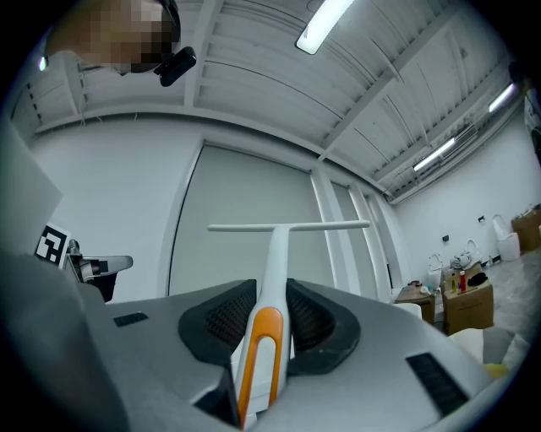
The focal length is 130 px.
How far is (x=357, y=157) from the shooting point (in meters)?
1.976

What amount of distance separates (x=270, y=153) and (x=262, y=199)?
0.705m

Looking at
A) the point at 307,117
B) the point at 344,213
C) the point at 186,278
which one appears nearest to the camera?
the point at 186,278

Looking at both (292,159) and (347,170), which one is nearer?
(292,159)

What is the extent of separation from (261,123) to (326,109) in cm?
87.1

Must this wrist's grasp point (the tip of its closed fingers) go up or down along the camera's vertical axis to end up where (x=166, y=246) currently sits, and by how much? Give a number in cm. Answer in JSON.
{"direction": "down", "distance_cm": 14.9}

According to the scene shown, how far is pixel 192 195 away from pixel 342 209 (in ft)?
6.533

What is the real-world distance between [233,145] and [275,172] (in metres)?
0.603

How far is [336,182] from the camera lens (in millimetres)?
2117

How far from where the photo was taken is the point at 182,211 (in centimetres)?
88.9

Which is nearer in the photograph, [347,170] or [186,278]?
[186,278]

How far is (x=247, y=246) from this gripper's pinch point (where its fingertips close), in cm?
92.0

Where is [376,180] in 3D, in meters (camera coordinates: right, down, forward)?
(2.345, -0.804, 2.301)

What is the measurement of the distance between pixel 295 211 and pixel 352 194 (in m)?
1.531

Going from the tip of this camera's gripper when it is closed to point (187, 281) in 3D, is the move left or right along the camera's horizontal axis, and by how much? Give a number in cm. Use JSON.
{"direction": "left", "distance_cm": 54.5}

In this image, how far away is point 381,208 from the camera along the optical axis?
7.578 feet

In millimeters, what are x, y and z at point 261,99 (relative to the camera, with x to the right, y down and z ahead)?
(-105, -1346, 1157)

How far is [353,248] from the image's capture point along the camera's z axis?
5.103ft

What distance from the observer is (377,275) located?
1518mm

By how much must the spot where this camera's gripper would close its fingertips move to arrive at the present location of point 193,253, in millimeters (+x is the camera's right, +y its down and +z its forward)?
(-532, 210, 694)

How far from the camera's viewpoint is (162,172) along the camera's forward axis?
2.642 feet

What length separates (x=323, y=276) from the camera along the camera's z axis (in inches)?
45.95

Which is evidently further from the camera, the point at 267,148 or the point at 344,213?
the point at 344,213

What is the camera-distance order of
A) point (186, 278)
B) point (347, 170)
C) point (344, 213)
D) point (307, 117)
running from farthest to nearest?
1. point (347, 170)
2. point (344, 213)
3. point (307, 117)
4. point (186, 278)

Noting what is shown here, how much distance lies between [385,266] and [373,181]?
179.1 cm

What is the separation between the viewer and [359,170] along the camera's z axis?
6.629 feet

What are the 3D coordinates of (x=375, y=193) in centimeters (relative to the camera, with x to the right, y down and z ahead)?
(251.7, -54.4, 253.6)
